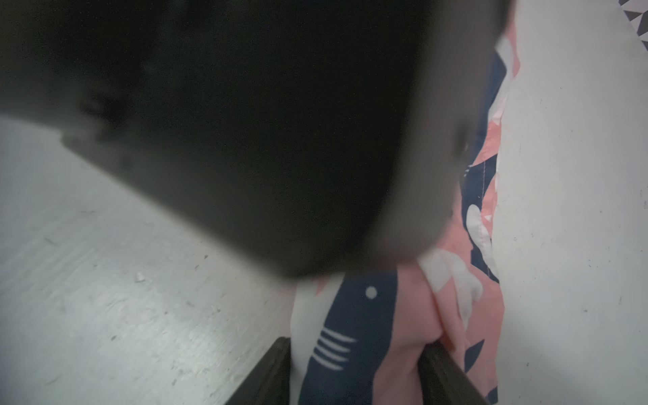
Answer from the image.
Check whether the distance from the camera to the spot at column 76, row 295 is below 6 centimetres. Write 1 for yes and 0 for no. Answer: 0
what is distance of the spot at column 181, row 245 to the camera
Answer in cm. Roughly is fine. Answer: 11 centimetres
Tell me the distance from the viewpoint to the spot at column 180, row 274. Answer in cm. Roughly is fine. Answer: 11 centimetres
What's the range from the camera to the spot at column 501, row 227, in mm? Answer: 170 millimetres
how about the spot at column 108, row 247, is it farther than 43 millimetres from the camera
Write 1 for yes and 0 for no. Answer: 1
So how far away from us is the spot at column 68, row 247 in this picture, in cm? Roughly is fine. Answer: 9 centimetres
